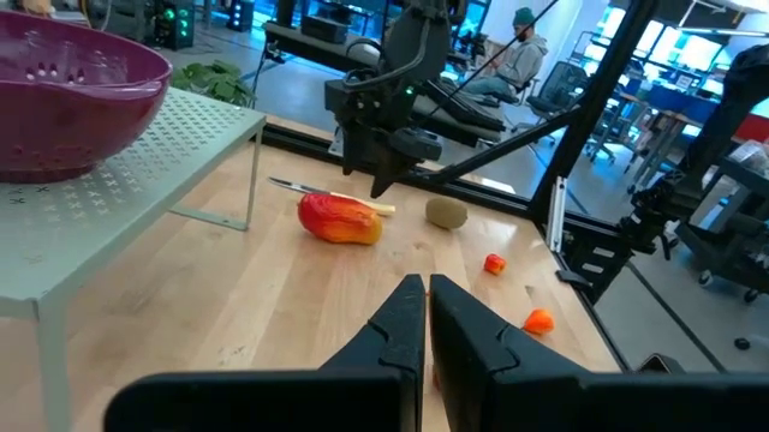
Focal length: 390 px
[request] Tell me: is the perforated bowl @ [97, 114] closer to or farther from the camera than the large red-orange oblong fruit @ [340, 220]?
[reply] closer
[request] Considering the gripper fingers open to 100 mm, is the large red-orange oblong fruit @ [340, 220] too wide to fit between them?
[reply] no
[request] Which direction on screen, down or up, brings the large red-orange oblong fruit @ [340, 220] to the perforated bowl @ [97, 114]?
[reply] up
